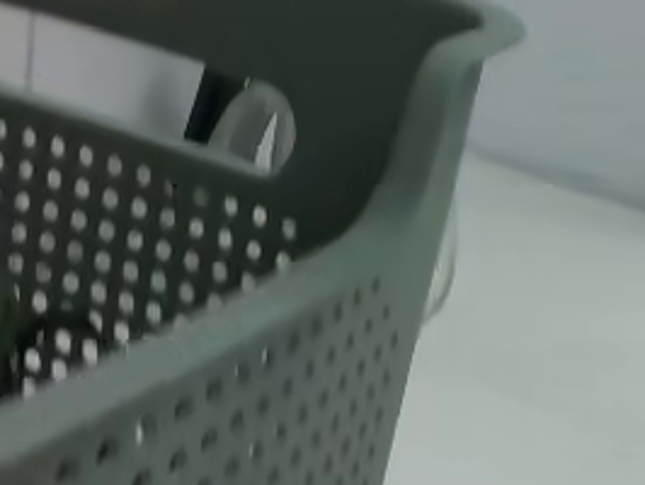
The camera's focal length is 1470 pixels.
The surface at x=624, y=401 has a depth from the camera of 62.2 cm.
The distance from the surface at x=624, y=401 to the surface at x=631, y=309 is 11.6 cm.
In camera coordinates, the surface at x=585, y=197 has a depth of 90.6 cm.
